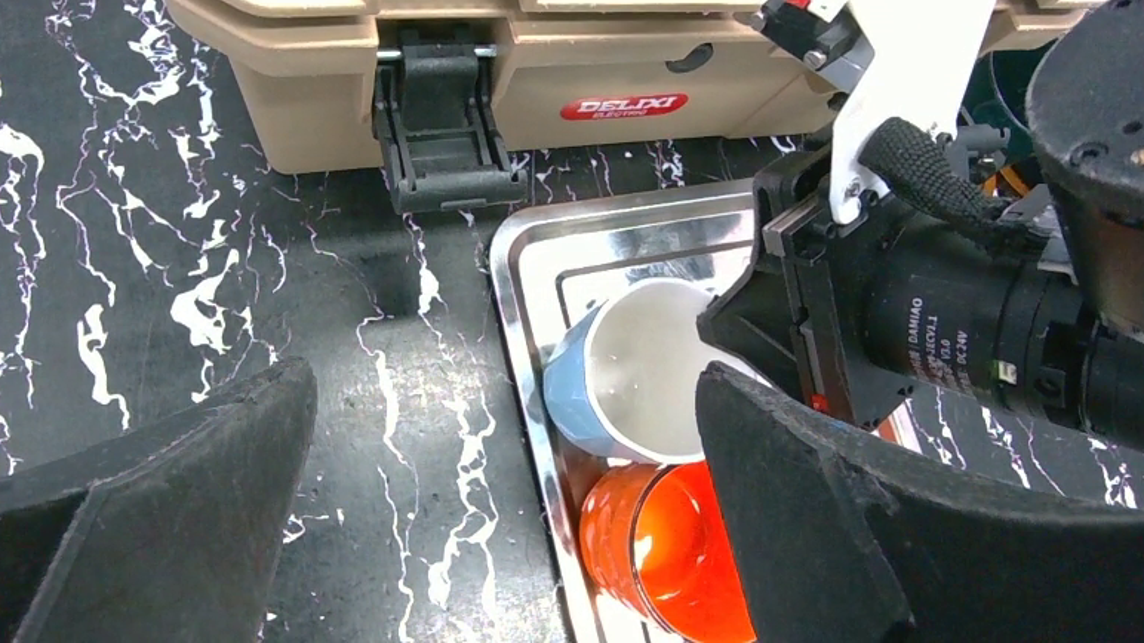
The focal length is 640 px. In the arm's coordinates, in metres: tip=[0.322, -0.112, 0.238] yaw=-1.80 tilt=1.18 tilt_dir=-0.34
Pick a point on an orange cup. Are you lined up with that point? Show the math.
Orange cup: pixel (658, 562)
Spot straight below the gripper: (409, 437)
Offset right in the image: about 0.135 m
Offset up in the image: about -0.066 m
Image right, in the arm's axes = (cos(yaw), sin(yaw)) = (cos(-1.80), sin(-1.80)) = (-0.227, -0.974)
Image up, in the arm's axes = (-sin(yaw), cos(yaw)) = (0.974, -0.227)
Move = offset right * image right + offset up * image up = 0.135 * (-0.227, -0.974) + (-0.066) * (0.974, -0.227) = (-0.095, -0.117) m
Target = tip + move = (0.322, -0.112) + (-0.095, -0.117) = (0.227, -0.229) m
Distance to move = sqrt((-0.095)^2 + (-0.117)^2) = 0.151 m
Lined up (within 0.02 m)? 0.151 >= 0.02, so no
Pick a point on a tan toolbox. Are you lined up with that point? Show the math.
Tan toolbox: pixel (602, 12)
Spot straight below the gripper: (409, 437)
Offset right in the image: about 0.045 m
Offset up in the image: about 0.139 m
Image right, in the arm's axes = (cos(yaw), sin(yaw)) = (cos(-1.80), sin(-1.80)) = (-0.227, -0.974)
Image up, in the arm's axes = (-sin(yaw), cos(yaw)) = (0.974, -0.227)
Move = offset right * image right + offset up * image up = 0.045 * (-0.227, -0.974) + 0.139 * (0.974, -0.227) = (0.125, -0.075) m
Target = tip + move = (0.322, -0.112) + (0.125, -0.075) = (0.447, -0.187) m
Distance to move = sqrt(0.125^2 + (-0.075)^2) = 0.146 m
Lined up (within 0.02 m)? 0.146 >= 0.02, so no
